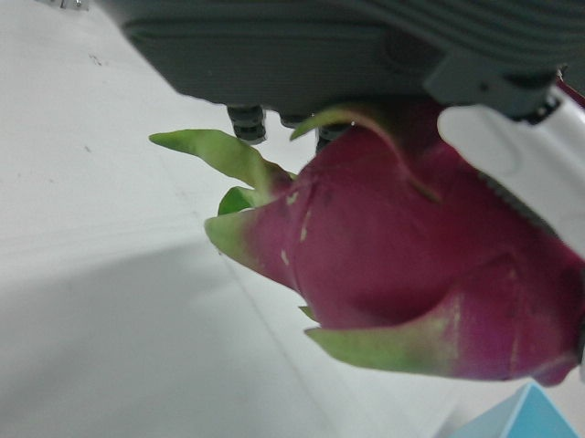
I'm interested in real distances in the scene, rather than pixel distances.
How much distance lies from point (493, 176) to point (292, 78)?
0.050m

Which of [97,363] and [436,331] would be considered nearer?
[436,331]

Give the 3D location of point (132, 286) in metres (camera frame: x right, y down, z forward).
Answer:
(-0.124, 0.053, 0.323)

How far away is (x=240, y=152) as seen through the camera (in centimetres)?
19.8

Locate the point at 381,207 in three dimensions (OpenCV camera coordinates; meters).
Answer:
(0.024, -0.003, 0.116)

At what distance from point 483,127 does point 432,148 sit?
0.025 meters

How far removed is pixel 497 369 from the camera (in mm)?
105

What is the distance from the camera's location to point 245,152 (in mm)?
197

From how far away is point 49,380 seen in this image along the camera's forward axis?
25.0 cm

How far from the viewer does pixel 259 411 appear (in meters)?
0.319

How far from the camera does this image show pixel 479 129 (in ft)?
0.276

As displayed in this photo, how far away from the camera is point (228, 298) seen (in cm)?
37.2

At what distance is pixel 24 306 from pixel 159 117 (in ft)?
0.912

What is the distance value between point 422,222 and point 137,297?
0.266m

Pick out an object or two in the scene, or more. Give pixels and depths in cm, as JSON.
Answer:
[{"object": "fruit", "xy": [411, 274], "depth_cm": 11.2}]

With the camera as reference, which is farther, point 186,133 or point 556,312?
point 186,133

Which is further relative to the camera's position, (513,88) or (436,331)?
(436,331)

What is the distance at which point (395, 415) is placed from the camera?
0.400 metres
